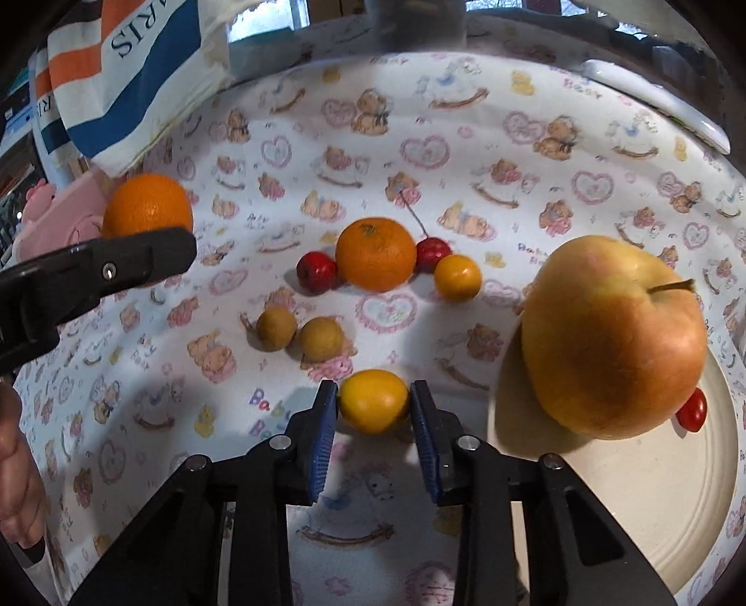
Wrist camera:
Since the teddy-bear patterned cloth located at (511, 158) won't move, the small yellow fruit located at (374, 398) must go to the right in the image to meet it.
The small yellow tomato located at (457, 276) is the target; the vertical direction the small yellow fruit located at (374, 398) needs to travel in the image is up.
the on-screen vertical direction for getting the teddy-bear patterned cloth located at (511, 158) to the small yellow fruit located at (374, 398) is down
depth from camera, the teddy-bear patterned cloth located at (511, 158) vs the small yellow fruit located at (374, 398): farther
The depth of the small yellow fruit located at (374, 398) relative to the small yellow tomato located at (457, 276), from the camera's perspective: closer.
